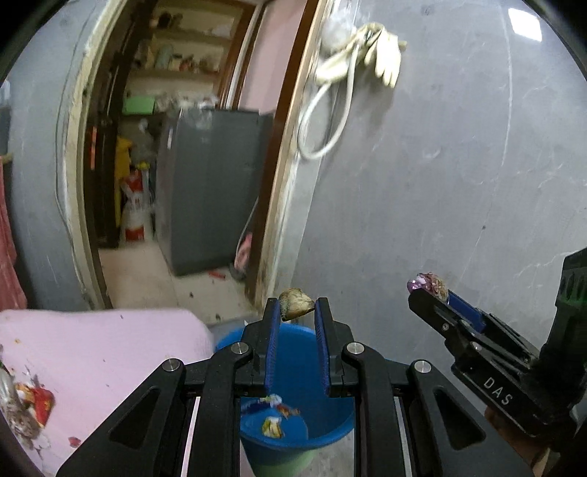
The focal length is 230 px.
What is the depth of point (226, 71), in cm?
134.7
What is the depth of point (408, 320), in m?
0.575
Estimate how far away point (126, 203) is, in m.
1.157
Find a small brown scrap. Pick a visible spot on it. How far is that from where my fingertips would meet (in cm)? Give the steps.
Where the fingertips would meet: pixel (294, 306), depth ~ 13.1 cm
Small brown scrap: pixel (295, 307), depth ~ 11.6 cm
Forward = object depth - fingertip depth = 11.6 - 13.1 = -1.5 cm
Right of the fingertips ~ 0.1 cm
Down from the fingertips ~ -0.3 cm
Total distance = sqrt(forward**2 + right**2 + down**2) = sqrt((-1.5)**2 + 0.1**2 + (-0.3)**2) = 1.5 cm
